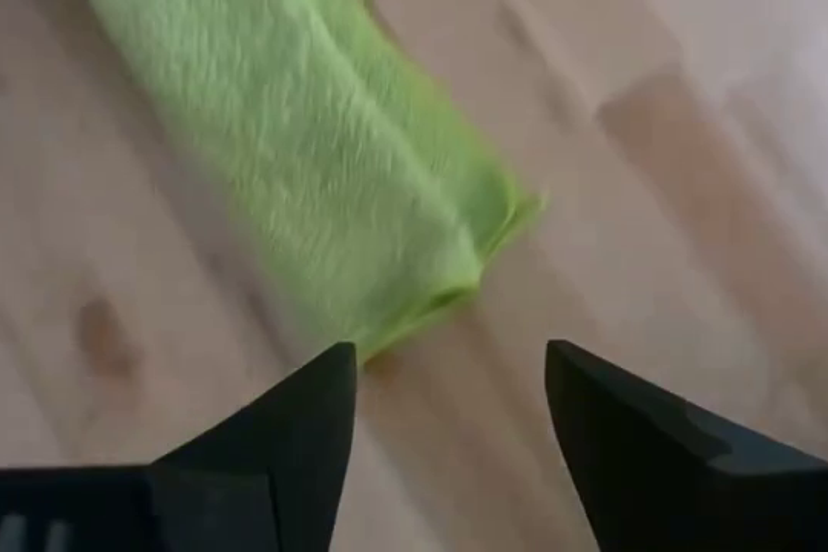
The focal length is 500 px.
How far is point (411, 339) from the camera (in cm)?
17.9
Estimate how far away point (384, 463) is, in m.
0.173
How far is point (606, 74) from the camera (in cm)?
19.2
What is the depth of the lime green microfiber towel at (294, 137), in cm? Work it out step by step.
Real size ≈ 8.3 cm
Edge pixels: (229, 183), (407, 61)
Size in the image = √((407 − 229)² + (183 − 61)²) = 216 px
Depth = focal length × real size ÷ size in the image = 500 × 8.3 ÷ 216 = 19.2 cm
